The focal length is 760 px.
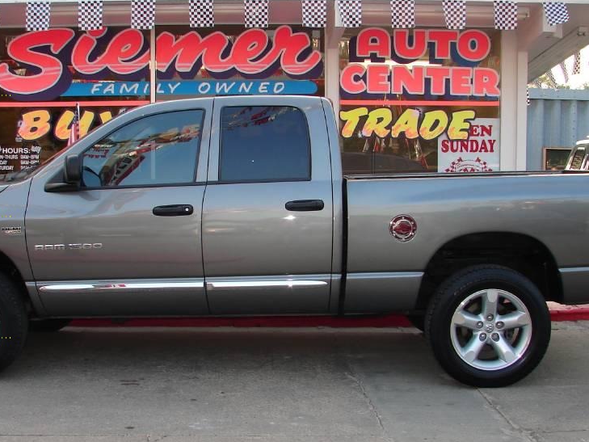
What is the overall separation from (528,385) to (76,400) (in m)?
3.36

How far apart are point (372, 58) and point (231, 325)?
399 cm

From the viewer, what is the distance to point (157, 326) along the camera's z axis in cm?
753

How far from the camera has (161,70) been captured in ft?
30.8

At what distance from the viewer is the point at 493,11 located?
9.24 meters

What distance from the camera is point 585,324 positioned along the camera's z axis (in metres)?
8.14

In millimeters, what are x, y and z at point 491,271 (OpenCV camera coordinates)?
(1424, 370, 5553)

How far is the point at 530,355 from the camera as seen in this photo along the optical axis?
18.3 ft

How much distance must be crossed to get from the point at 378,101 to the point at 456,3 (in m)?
1.52

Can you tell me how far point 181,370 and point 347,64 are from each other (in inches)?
195

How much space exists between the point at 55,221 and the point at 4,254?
46 centimetres

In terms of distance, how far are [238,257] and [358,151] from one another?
14.4 feet

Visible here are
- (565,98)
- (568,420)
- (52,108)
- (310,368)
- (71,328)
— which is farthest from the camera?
(565,98)

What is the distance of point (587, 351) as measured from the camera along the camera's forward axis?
6894mm

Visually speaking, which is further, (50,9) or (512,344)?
(50,9)

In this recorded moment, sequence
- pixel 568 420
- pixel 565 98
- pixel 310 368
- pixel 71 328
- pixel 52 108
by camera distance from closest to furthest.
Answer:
pixel 568 420 < pixel 310 368 < pixel 71 328 < pixel 52 108 < pixel 565 98

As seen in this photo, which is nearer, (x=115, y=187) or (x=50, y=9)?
(x=115, y=187)

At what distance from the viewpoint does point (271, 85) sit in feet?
30.9

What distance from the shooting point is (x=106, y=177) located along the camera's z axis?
552 cm

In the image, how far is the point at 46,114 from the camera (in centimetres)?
936

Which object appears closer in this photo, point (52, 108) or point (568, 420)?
point (568, 420)

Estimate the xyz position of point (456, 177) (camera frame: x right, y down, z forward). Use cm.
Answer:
(119, -32, 567)

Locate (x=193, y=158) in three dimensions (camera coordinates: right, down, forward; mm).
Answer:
(-746, -459, 5566)
